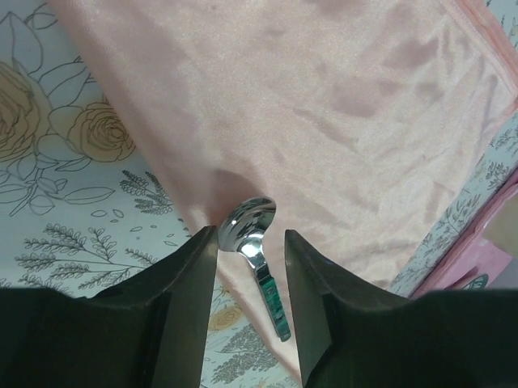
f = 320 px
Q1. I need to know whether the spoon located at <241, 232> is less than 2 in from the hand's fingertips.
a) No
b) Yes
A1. b

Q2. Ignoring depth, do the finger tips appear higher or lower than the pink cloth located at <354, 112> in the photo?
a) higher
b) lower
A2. b

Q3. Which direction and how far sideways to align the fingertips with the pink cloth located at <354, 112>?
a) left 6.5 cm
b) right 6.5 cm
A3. b

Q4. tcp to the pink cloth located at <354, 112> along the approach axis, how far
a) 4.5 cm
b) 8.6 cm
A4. b

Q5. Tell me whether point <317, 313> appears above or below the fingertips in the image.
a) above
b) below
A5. b

